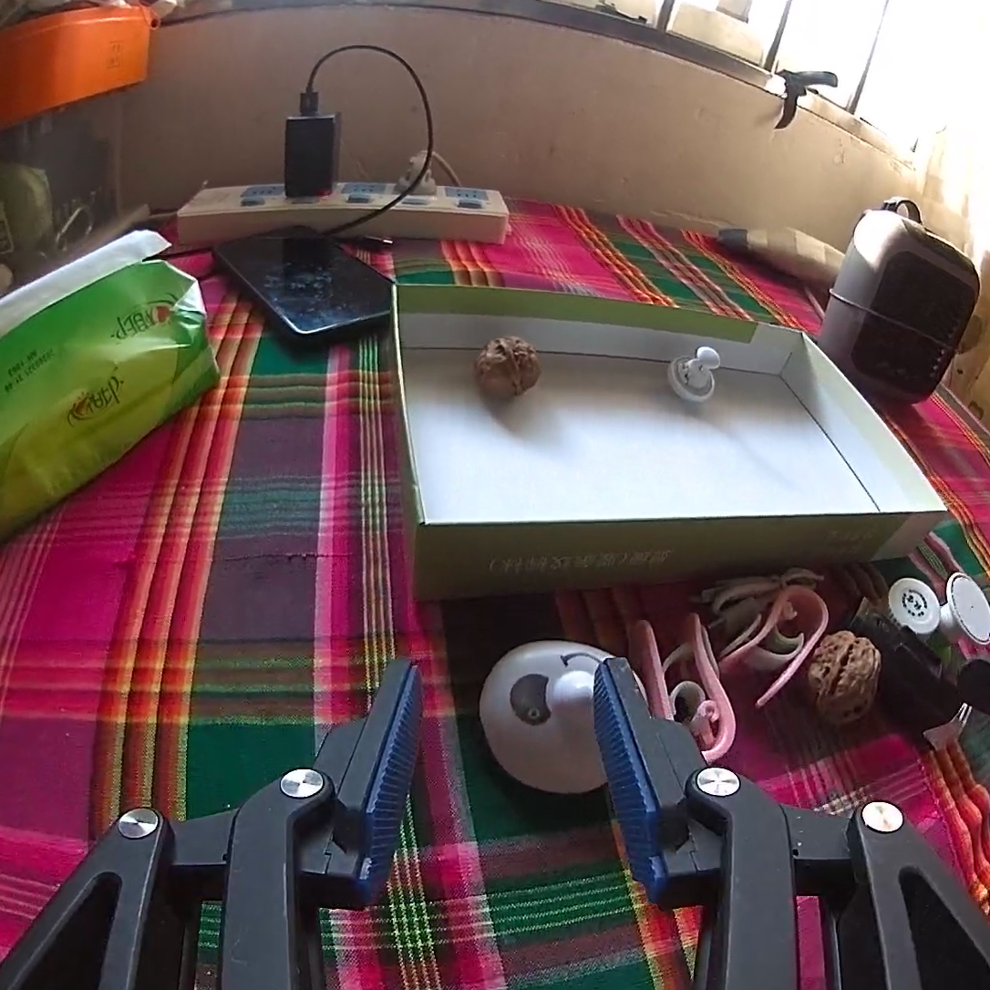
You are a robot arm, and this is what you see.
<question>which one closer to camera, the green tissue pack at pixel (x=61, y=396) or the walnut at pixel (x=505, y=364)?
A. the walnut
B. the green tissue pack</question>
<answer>B</answer>
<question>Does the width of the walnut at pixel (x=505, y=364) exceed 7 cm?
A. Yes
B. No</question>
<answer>B</answer>
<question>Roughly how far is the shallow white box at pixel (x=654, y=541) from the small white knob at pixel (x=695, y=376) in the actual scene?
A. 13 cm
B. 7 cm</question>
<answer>A</answer>
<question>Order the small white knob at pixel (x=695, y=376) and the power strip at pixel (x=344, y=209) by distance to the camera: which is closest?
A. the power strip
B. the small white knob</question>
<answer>B</answer>
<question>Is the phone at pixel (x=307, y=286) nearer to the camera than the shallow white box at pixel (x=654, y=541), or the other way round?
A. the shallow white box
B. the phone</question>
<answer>A</answer>
